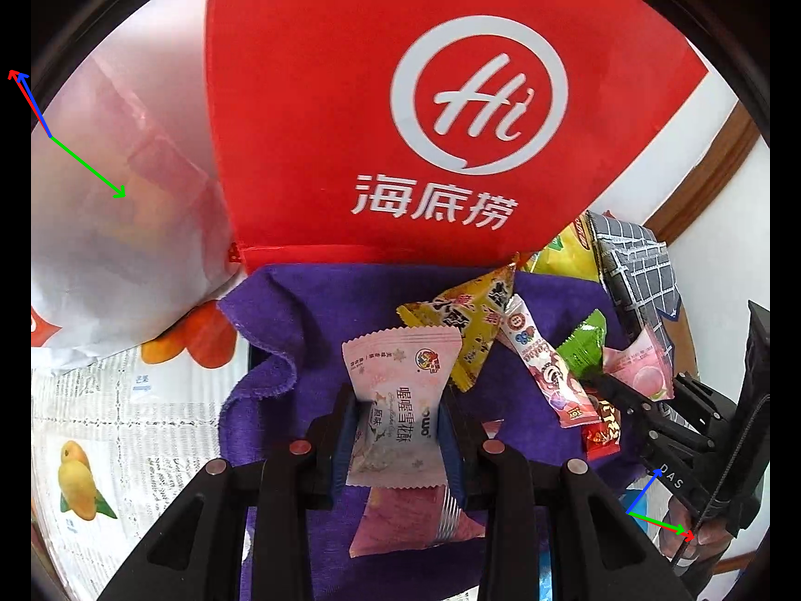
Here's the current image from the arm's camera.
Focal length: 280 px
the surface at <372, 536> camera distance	11.6 centimeters
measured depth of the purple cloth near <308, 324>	17.9 centimeters
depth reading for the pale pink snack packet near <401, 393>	10.6 centimeters
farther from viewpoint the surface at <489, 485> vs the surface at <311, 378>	The surface at <311, 378>
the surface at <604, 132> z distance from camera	9.6 centimeters
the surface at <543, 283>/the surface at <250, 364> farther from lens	The surface at <543, 283>
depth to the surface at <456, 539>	11.3 centimeters
